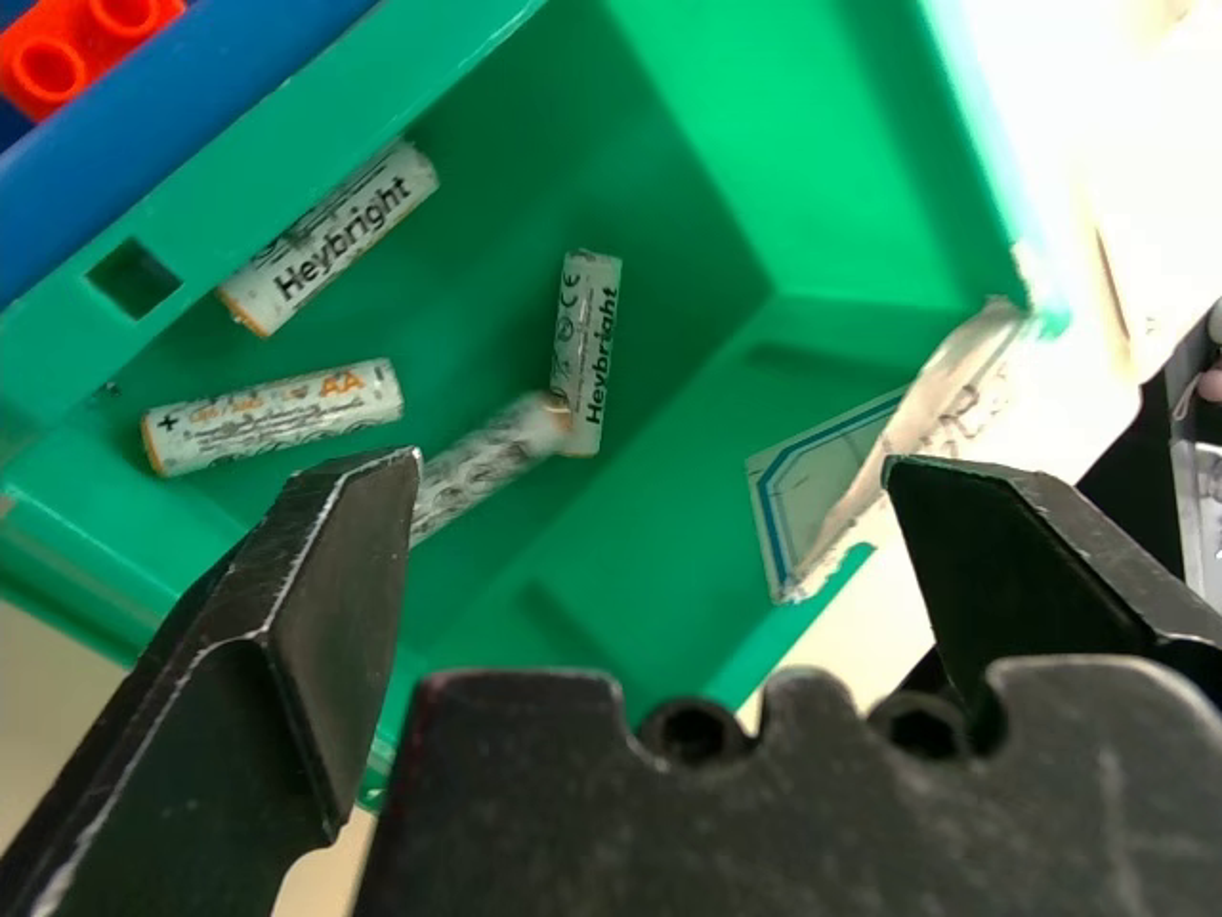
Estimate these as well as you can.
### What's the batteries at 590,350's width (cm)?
About 1.5 centimetres, judging by the image.

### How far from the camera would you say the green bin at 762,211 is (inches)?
It's roughly 8.5 inches from the lens.

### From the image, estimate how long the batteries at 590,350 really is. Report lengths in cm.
5.6 centimetres or so.

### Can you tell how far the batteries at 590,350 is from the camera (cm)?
21.0 centimetres from the camera.

